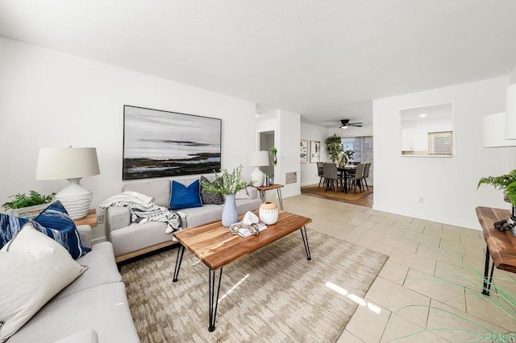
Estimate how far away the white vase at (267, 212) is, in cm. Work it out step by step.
Edges: (268, 201), (268, 225)
Actual size ≈ 25.4 cm
Apparent size = 225 - 201 = 24 px
Focal length ≈ 200 px
Distance = focal length × actual size / apparent size = 200 × 25.4 / 24 = 211.7 cm
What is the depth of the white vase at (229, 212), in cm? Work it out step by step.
Edges: (229, 194), (229, 226)
Actual size ≈ 33.0 cm
Apparent size = 226 - 194 = 32 px
Distance = focal length × actual size / apparent size = 200 × 33.0 / 32 = 206.2 cm
